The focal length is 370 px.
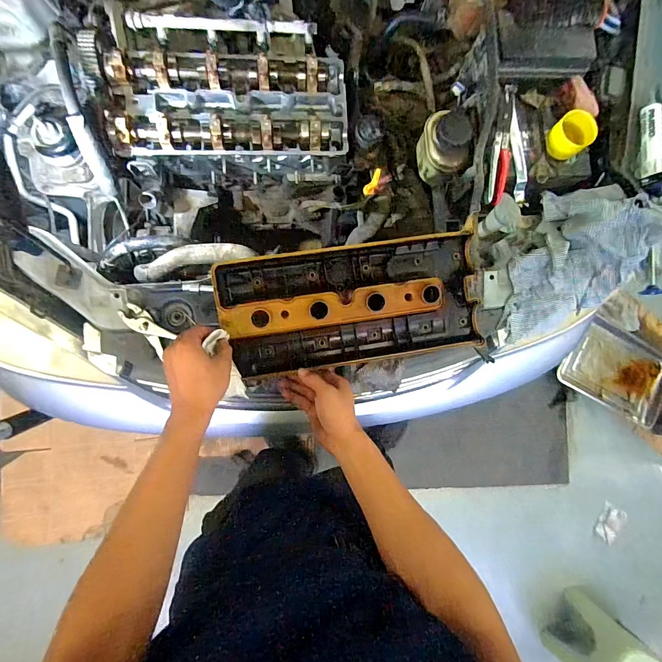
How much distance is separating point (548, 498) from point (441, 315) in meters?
1.34

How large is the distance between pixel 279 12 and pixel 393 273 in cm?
61.4

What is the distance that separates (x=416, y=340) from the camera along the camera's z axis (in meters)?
0.66

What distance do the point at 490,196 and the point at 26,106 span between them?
96.1 cm

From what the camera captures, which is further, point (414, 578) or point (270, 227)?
point (270, 227)

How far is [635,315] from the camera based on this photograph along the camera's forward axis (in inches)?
62.20

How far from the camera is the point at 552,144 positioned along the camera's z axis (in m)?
0.71

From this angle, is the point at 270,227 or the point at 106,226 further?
the point at 270,227

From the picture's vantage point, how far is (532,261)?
688 mm

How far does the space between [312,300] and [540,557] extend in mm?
1562

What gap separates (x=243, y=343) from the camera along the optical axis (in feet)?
2.01

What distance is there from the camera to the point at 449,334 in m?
0.67

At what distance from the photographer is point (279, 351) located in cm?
62.7

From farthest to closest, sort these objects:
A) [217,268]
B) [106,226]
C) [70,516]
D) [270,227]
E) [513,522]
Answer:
[513,522] > [70,516] > [270,227] > [106,226] > [217,268]

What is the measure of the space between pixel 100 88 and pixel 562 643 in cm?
220.4

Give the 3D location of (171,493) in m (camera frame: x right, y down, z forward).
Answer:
(-0.181, 0.185, 0.416)

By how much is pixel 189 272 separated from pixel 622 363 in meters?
1.80

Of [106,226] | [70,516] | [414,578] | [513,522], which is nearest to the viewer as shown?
[414,578]

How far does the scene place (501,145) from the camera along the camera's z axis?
69.0 centimetres

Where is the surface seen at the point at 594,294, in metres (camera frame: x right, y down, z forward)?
(0.516, -0.071, 0.717)

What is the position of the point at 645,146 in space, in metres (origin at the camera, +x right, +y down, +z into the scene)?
(0.598, -0.352, 0.697)

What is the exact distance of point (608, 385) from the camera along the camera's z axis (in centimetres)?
160.9

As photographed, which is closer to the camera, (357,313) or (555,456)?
(357,313)
